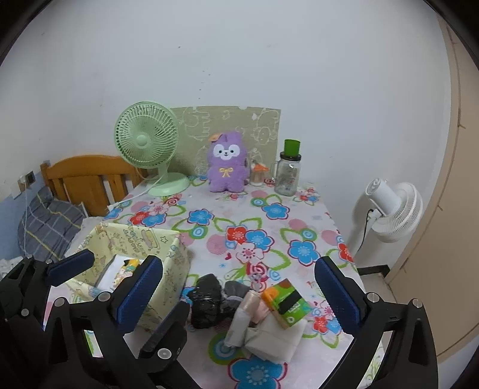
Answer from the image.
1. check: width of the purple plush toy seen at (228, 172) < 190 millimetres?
Yep.
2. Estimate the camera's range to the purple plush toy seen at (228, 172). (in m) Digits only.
0.610
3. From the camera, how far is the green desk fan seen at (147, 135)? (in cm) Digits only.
45.4
